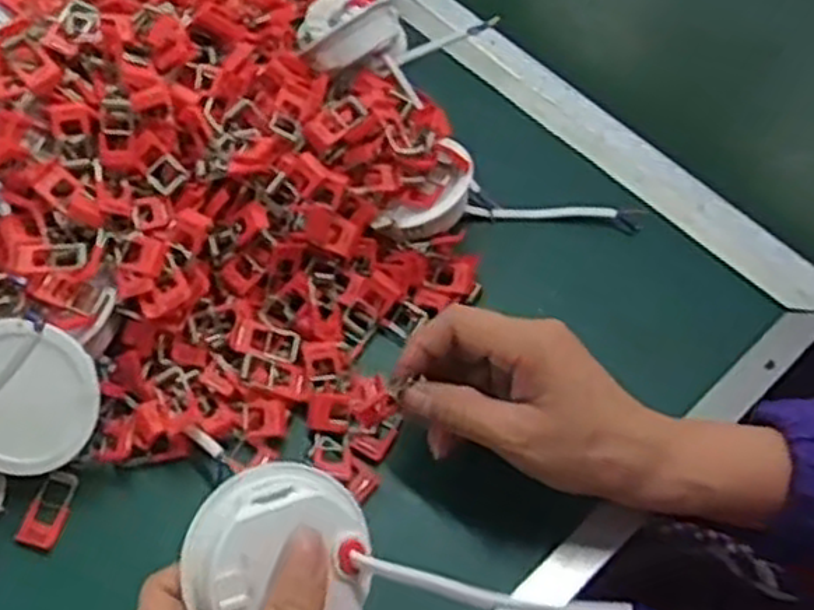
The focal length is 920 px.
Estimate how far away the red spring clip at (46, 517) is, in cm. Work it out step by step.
Endpoints: (67, 471), (30, 549)
Physical size ≈ 4.1 cm
Apparent size = √((67 - 30)² + (549 - 471)²) = 86 px
Distance from the camera = focal length · physical size / apparent size = 920 · 4.1 / 86 = 43.9 cm
